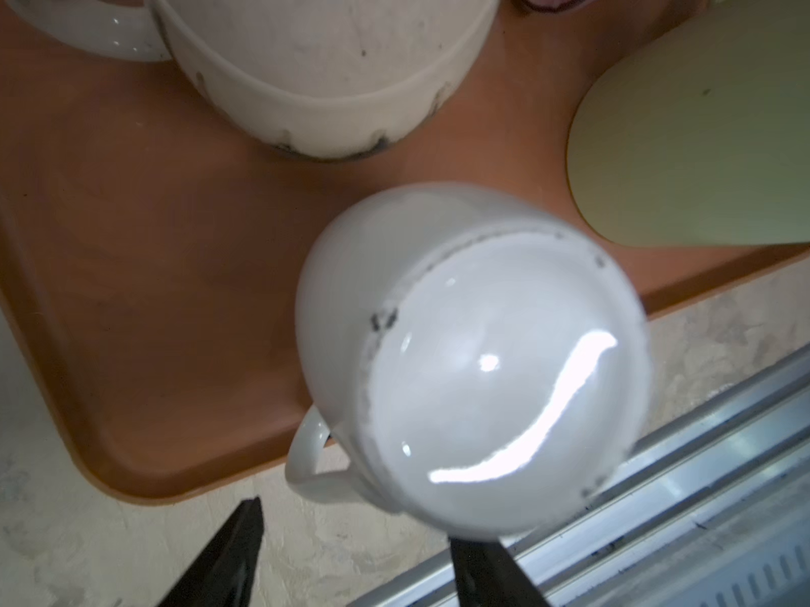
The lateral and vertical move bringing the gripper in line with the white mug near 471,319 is 1.9cm to the right and 6.0cm up.
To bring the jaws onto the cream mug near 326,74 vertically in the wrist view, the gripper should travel 9.4cm up.
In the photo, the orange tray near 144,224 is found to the left of the gripper.
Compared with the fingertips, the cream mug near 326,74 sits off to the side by 0.5cm to the left.
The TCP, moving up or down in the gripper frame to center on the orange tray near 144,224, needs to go 4.8cm up.
